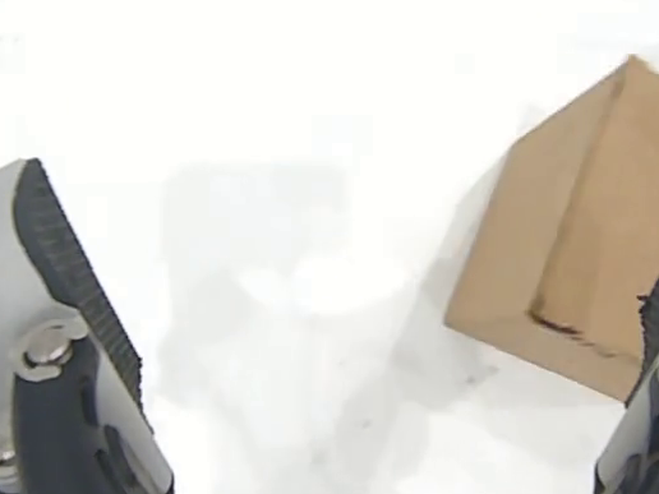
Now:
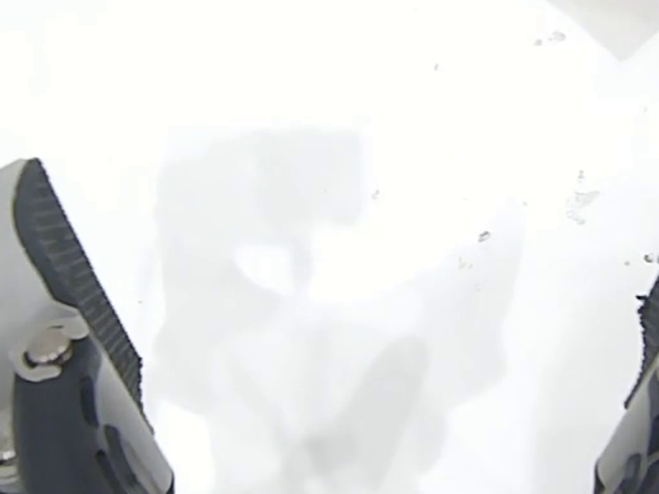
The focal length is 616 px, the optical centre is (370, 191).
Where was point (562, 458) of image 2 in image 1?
out of view
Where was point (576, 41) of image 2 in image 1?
[510, 374]
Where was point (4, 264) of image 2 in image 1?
on the gripper
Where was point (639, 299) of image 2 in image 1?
out of view
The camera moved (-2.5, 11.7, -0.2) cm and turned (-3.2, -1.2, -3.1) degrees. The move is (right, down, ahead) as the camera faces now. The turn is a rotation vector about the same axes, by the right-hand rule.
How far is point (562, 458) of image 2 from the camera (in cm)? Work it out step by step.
Match in image 1: out of view, so can't triangulate
Depth ≈ 21.1 cm
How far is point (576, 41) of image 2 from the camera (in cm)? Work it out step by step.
Match in image 1: (510, 374)
Lens distortion: small
With the camera's turn undone = (510, 374) rotated by (3.2, 1.2, 3.1) degrees = (512, 345)
Disparity in y = 345 − 41 = 304 px
Pixels from centre = 345 − 191 = 154 px
Depth = (focal length × move down − pixels from centre × move ahead) ÷ disparity = (616 × 11.7 − 154 × (-0.2)) ÷ 304 = (7207.2 − (-30.8)) ÷ 304 = 7238 ÷ 304 = 23.8 cm
